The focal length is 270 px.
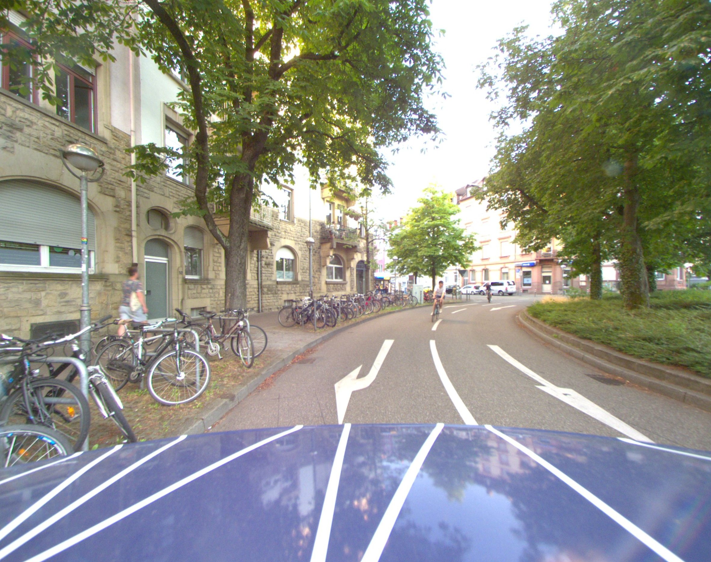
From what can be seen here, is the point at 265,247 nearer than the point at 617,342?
No

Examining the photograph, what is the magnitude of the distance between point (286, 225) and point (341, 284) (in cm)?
646

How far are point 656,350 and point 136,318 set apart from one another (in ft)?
34.2

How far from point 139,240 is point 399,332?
28.6 feet

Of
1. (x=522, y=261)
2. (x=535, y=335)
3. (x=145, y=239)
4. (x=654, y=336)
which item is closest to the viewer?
(x=654, y=336)

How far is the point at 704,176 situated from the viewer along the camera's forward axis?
202 inches

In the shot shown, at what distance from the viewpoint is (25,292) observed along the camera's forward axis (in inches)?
216

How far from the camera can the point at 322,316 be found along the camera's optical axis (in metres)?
9.06

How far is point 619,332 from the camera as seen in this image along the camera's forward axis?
6543 millimetres

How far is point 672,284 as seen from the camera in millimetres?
33528

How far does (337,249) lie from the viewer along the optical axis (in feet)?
65.3

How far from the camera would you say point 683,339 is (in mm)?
5897

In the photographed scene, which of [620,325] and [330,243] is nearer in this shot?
[620,325]

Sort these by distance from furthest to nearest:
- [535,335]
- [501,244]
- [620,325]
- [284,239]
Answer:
1. [501,244]
2. [284,239]
3. [535,335]
4. [620,325]

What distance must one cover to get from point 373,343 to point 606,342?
5285mm

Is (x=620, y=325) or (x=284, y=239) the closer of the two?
(x=620, y=325)

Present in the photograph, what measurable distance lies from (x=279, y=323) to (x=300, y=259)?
21.5 ft

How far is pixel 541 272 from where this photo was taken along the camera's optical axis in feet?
117

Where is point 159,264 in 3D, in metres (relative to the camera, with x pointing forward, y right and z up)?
(8.98, -6.61, 0.54)

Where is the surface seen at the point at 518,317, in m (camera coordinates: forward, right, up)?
(13.94, 8.12, -1.84)

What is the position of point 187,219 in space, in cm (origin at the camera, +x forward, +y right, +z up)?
(603, -378, 137)

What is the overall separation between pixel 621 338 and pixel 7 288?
42.3 ft

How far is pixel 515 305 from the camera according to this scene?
812 inches
